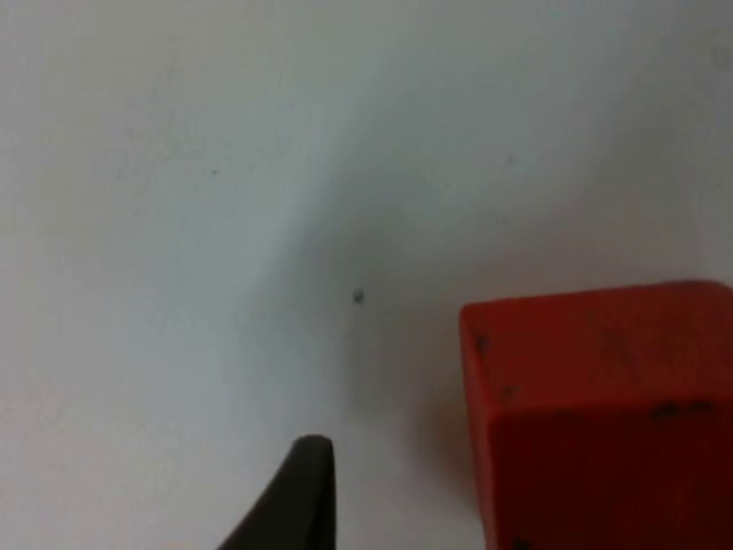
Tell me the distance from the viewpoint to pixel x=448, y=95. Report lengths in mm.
Approximately 132 millimetres.
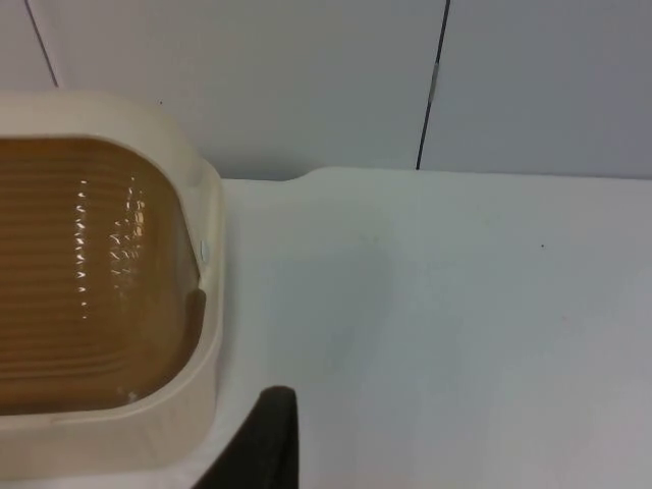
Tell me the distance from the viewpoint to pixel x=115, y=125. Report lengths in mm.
Approximately 373 millimetres.
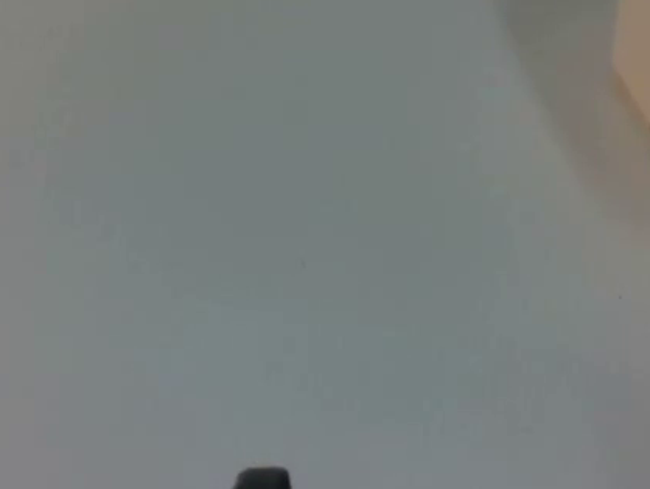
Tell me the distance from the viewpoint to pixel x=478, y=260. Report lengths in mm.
Approximately 504 millimetres.
